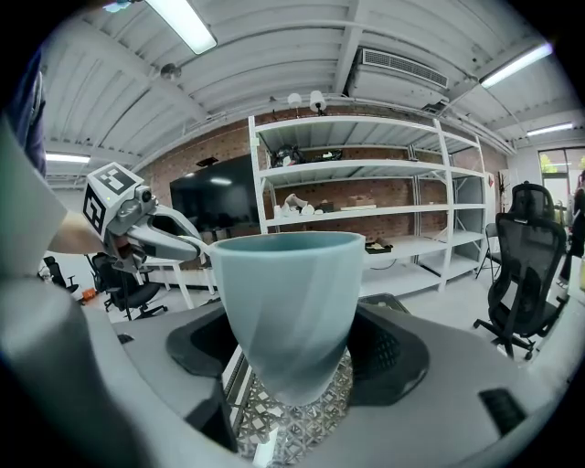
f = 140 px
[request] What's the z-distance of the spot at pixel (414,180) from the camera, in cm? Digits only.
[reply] 146.6
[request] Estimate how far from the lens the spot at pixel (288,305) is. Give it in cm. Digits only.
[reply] 6.4
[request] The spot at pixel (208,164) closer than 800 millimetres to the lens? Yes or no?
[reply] No.
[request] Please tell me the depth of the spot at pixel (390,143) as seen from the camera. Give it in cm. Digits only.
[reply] 137.5
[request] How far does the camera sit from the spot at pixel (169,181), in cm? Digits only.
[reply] 178.7
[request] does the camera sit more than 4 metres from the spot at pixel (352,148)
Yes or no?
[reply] No.
